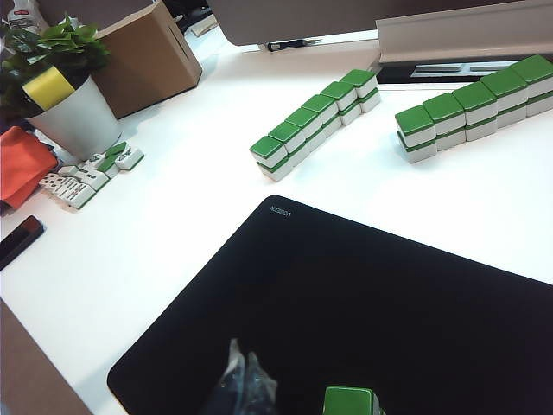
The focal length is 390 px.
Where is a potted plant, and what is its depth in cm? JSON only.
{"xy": [81, 123], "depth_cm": 79.7}
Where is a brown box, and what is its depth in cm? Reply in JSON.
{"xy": [152, 67], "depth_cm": 87.8}
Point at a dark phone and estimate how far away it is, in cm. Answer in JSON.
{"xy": [23, 235], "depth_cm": 70.9}
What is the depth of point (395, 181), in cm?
45.2
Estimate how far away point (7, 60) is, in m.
0.718
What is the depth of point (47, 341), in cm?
50.3
